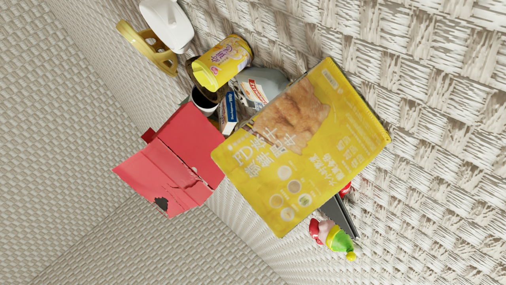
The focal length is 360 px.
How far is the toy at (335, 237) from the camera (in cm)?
94.5
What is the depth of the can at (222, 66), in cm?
68.4
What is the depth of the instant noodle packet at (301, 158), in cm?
53.7
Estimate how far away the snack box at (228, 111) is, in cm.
94.6
